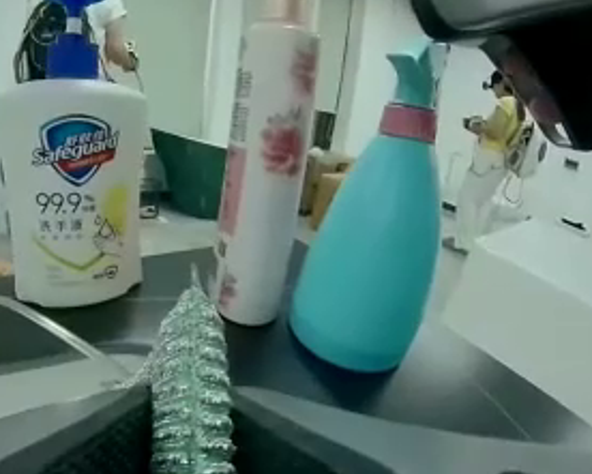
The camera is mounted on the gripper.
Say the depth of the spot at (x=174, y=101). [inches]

103.7 in

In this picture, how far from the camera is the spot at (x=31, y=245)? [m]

0.147 m

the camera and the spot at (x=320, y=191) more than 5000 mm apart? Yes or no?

No

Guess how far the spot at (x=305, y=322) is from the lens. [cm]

20.5 cm

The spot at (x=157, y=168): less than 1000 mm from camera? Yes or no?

No

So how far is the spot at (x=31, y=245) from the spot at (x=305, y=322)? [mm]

176 mm

